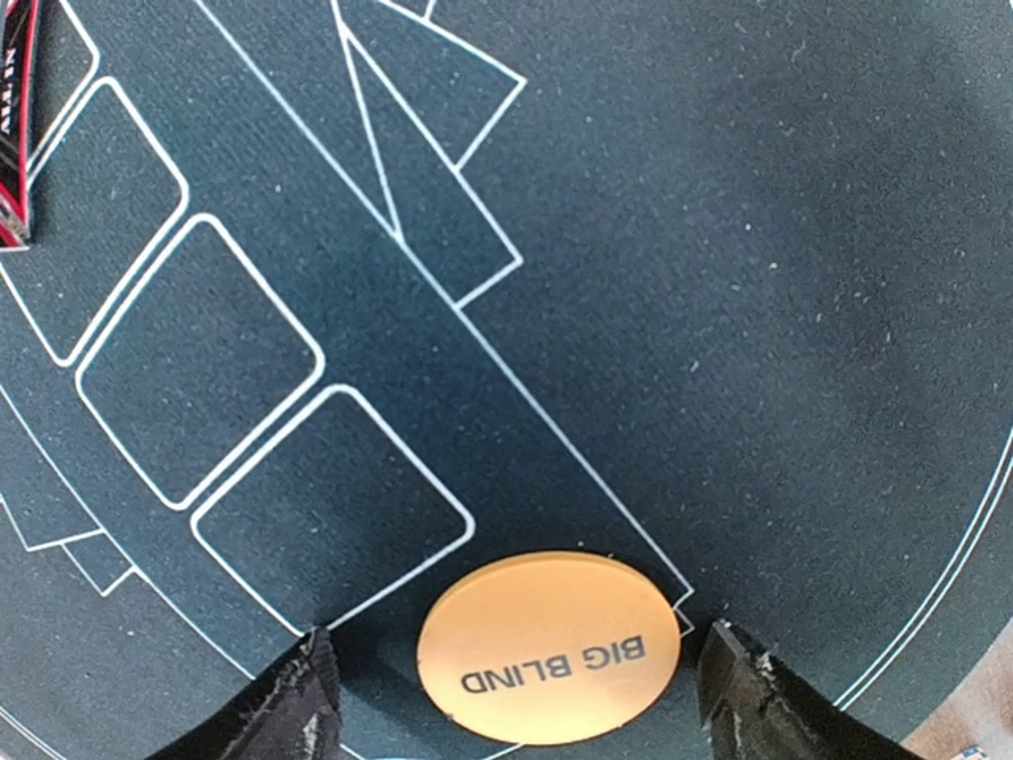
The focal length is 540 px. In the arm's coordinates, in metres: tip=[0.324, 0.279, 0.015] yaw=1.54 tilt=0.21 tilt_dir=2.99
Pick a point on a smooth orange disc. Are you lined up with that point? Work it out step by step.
Smooth orange disc: at (550, 648)
Spot straight below the gripper: (523, 663)
Gap right in the picture ≈ 0.005 m
Gap up in the picture ≈ 0.006 m
Picture right, in the arm's axes = (cos(yaw), sin(yaw)) = (cos(1.54), sin(1.54)) = (0.031, 1.000)
Picture up, in the arm's axes = (-sin(yaw), cos(yaw)) = (-1.000, 0.031)
Move = gap right × picture right + gap up × picture up = 0.005 × (0.031, 1.000) + 0.006 × (-1.000, 0.031) = (-0.006, 0.005) m
Target = tip + move = (0.324, 0.279) + (-0.006, 0.005) = (0.318, 0.284) m
Length of the move = √((-0.006)² + 0.005²) = 0.008 m
Lined up (within 0.02 m)? 0.008 < 0.02, so yes
